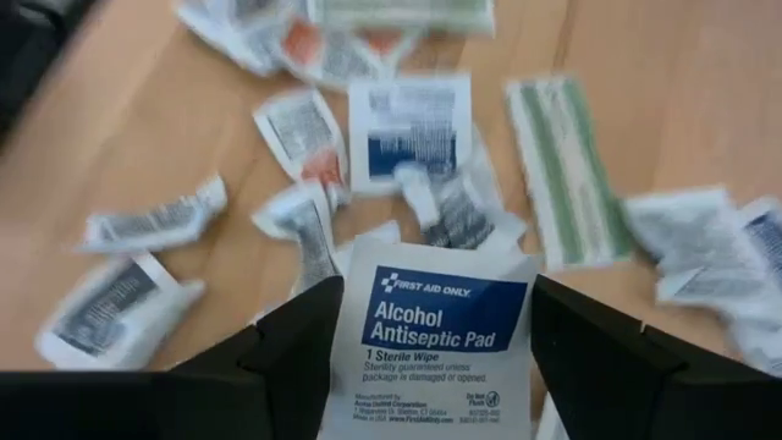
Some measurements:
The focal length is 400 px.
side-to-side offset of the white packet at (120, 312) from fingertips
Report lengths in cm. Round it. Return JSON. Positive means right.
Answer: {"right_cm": -11}
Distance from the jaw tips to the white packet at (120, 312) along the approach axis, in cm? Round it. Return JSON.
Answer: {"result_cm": 3}
